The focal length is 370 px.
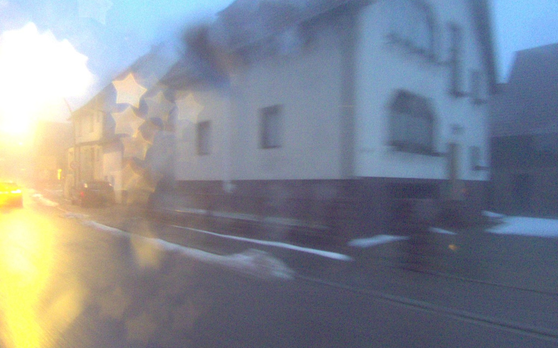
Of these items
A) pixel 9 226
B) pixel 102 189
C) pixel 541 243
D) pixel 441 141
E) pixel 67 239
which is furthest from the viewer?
pixel 102 189

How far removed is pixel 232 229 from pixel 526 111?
15701mm

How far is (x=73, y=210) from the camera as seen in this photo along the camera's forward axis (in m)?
20.6

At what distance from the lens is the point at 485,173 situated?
1473 centimetres

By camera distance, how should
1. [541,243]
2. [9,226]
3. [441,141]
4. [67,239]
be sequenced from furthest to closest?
[9,226]
[441,141]
[67,239]
[541,243]

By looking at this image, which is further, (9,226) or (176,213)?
(9,226)

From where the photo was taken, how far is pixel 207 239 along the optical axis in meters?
9.93

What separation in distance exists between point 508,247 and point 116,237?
1040cm

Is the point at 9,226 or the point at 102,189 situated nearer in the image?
the point at 9,226

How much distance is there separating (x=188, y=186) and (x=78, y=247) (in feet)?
18.3

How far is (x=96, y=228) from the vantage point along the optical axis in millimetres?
12848

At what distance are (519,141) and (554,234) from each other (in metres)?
8.07

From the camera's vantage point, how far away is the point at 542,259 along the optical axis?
23.0 ft

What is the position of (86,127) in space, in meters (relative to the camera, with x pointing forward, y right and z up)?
(29.70, -14.78, 3.45)

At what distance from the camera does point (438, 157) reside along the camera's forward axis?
456 inches

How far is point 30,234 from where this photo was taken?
39.5 feet

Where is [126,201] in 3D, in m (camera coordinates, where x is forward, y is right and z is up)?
(21.95, -8.71, -1.55)

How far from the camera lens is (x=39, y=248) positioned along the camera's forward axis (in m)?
9.23

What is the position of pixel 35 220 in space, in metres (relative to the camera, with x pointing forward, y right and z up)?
(16.11, -10.14, -1.89)

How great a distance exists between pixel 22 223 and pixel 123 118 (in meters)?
13.4

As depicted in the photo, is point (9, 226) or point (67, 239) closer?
point (67, 239)

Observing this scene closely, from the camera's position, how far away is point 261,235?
8991 millimetres

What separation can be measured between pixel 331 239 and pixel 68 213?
52.9 feet
